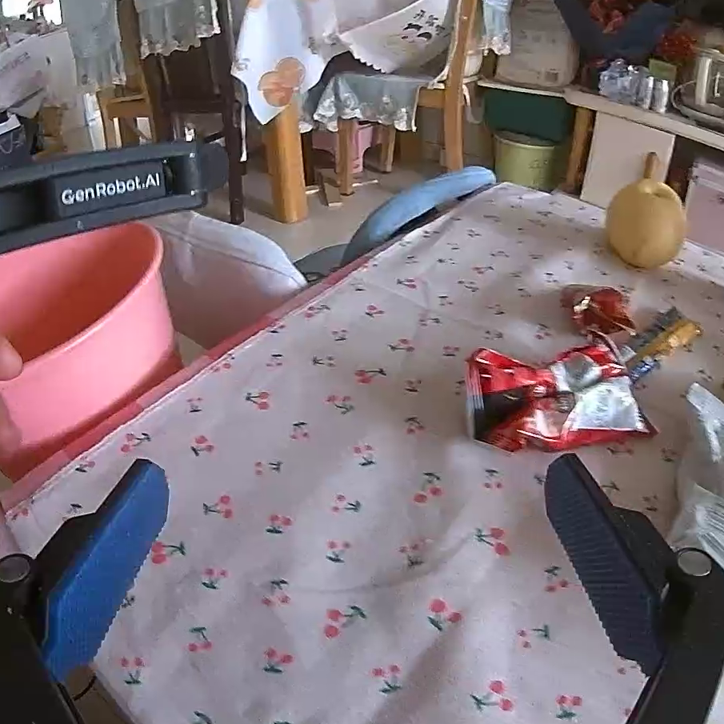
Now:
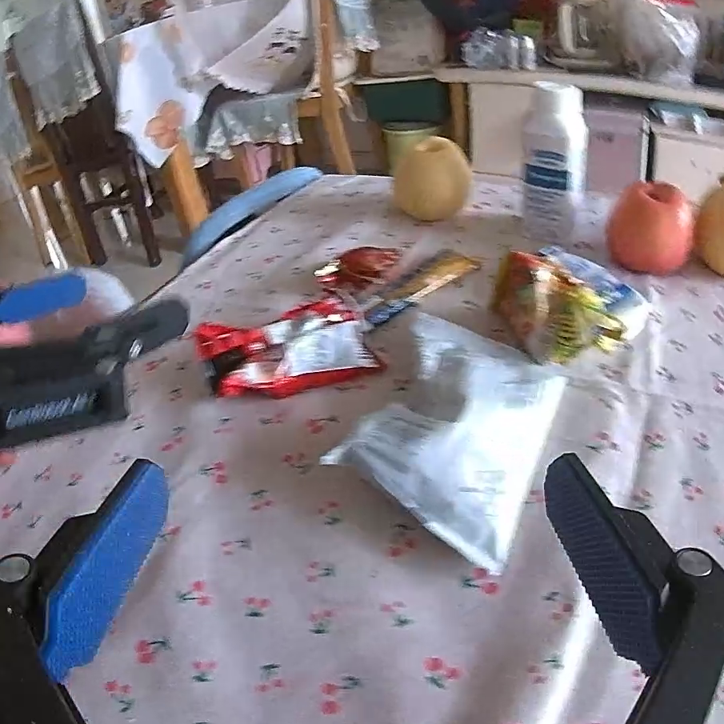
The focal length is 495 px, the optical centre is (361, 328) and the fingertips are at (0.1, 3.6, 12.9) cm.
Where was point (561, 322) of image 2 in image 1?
out of view
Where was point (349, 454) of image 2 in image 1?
[694, 546]
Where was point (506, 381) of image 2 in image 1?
out of view
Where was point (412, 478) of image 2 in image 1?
out of view
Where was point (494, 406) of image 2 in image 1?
out of view
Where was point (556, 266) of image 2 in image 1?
out of view
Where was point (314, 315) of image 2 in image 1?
[591, 362]
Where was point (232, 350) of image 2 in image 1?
[514, 390]
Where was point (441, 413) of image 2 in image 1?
out of view
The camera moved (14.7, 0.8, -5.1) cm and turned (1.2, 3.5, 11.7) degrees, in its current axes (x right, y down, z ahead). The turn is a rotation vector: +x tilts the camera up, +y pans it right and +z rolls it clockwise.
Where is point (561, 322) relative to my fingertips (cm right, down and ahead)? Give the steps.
Match in image 1: out of view, so can't triangulate
Estimated depth ≈ 26.1 cm
Right of the camera ≈ 11.2 cm
Down from the camera ≈ -0.3 cm
From the fingertips = (right, down, depth) − fingertips = (11.2, -0.3, 26.1) − (0.1, 3.6, 12.9) = (11.1, -3.9, 13.2) cm
Would the fingertips close on that exact spot? no
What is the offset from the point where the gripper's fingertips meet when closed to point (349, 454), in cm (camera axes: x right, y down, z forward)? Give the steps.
Match in image 1: (694, 546)
Lens distortion: too large to triangulate
Estimated depth ≈ 21.5 cm
Right of the camera = (x − centre x) × depth ÷ focal length = (349 − 361) × 21.5 ÷ 495 = -0.5 cm
Down from the camera = (y − centre y) × depth ÷ focal length = (454 − 328) × 21.5 ÷ 495 = 5.5 cm
From the fingertips = (right, down, depth) − fingertips = (-0.5, 5.5, 21.5) − (0.1, 3.6, 12.9) = (-0.6, 1.9, 8.6) cm
Would the fingertips close on that exact spot? no
